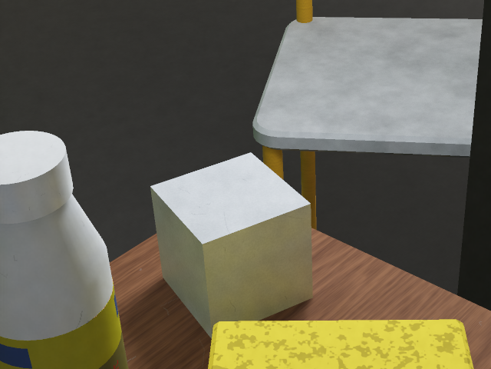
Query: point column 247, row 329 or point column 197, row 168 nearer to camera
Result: point column 247, row 329
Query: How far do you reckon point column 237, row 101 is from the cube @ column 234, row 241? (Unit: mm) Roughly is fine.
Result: 1961
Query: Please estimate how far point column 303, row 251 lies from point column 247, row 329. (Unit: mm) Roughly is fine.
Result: 54
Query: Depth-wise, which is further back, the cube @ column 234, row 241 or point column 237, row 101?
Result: point column 237, row 101
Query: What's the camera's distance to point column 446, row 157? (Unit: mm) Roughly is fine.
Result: 2002
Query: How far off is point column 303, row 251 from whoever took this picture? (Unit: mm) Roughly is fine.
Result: 370
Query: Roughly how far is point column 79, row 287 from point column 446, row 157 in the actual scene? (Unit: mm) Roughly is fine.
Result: 1815
